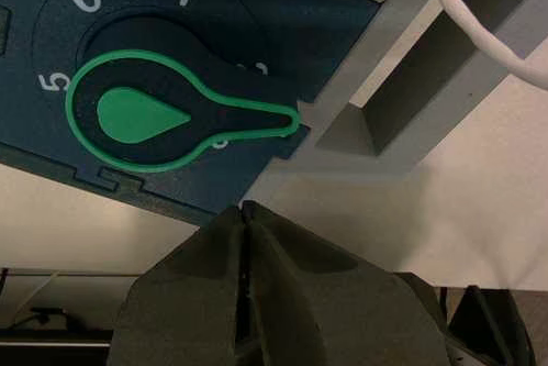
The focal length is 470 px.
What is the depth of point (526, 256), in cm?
33.1
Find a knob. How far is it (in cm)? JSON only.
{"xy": [142, 112], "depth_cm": 12.6}
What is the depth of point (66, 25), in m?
0.13
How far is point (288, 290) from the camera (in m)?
0.09
